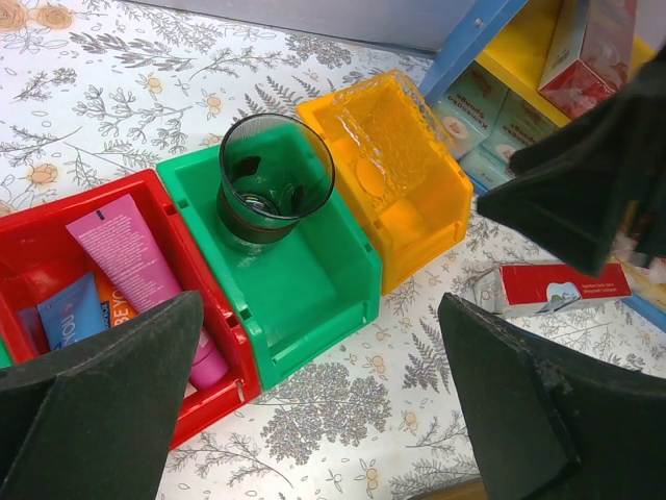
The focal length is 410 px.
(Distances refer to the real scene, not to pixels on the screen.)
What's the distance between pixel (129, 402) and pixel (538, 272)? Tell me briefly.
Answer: I get 0.430 m.
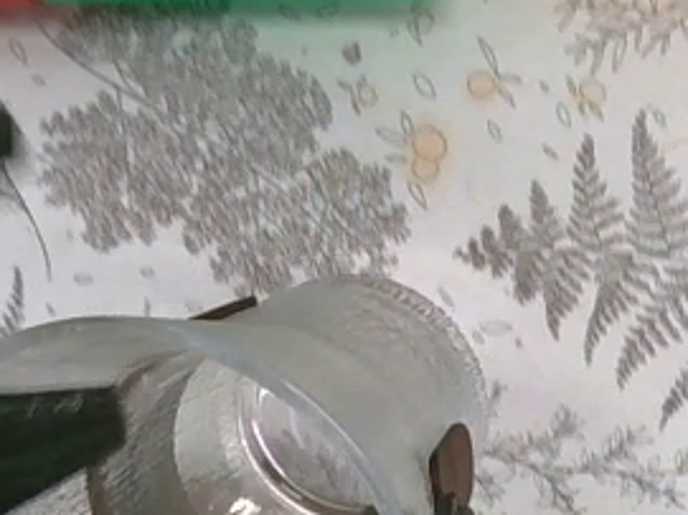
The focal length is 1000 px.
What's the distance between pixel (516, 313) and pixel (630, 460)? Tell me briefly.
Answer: I get 0.058 m.
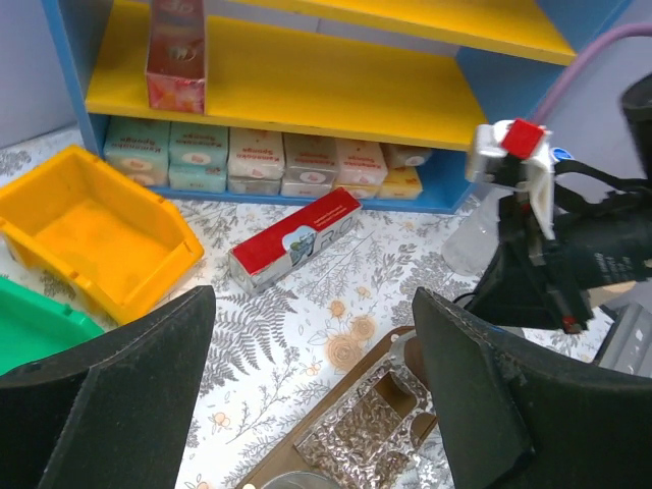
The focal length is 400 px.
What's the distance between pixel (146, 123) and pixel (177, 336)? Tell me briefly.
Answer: I get 0.451 m.
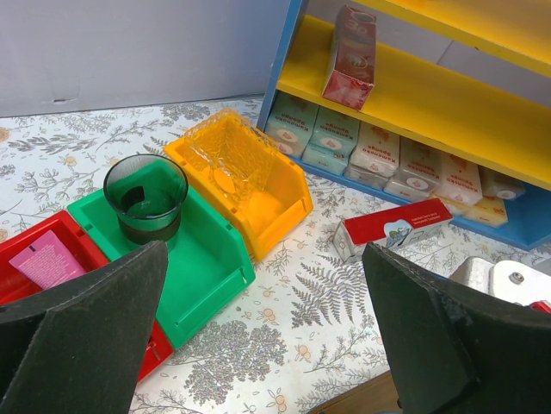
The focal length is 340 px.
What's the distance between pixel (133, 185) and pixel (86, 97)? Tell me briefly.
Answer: I get 0.247 m.
